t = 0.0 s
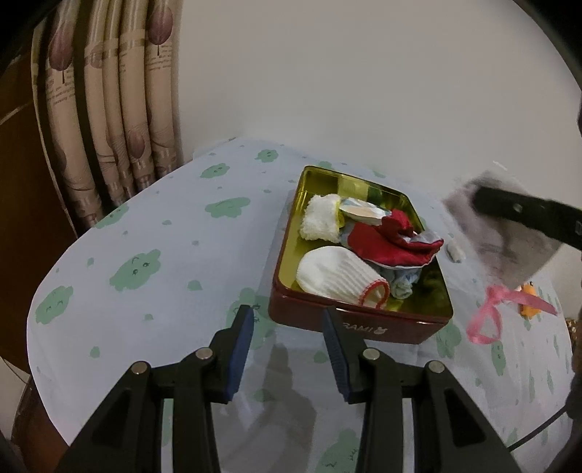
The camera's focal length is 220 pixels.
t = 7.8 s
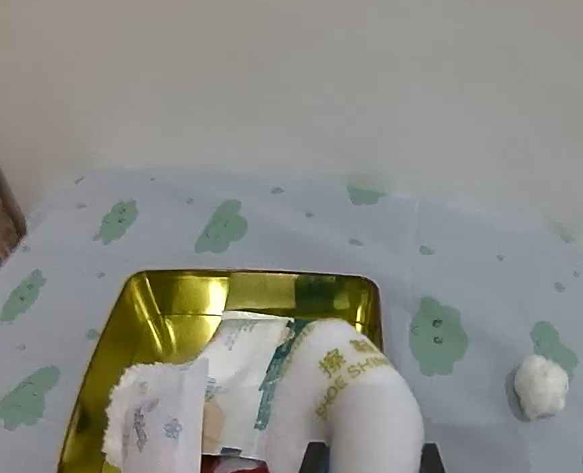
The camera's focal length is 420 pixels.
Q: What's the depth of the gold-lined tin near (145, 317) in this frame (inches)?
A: approximately 11.6 inches
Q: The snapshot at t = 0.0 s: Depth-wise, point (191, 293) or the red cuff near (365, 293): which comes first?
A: the red cuff near (365, 293)
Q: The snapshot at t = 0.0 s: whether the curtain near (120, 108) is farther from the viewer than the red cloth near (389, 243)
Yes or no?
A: yes
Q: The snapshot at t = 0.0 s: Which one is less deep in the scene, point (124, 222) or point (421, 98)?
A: point (124, 222)
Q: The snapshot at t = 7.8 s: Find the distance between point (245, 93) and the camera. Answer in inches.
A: approximately 16.0 inches
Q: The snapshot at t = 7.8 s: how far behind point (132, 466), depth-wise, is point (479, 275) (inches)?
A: approximately 7.3 inches
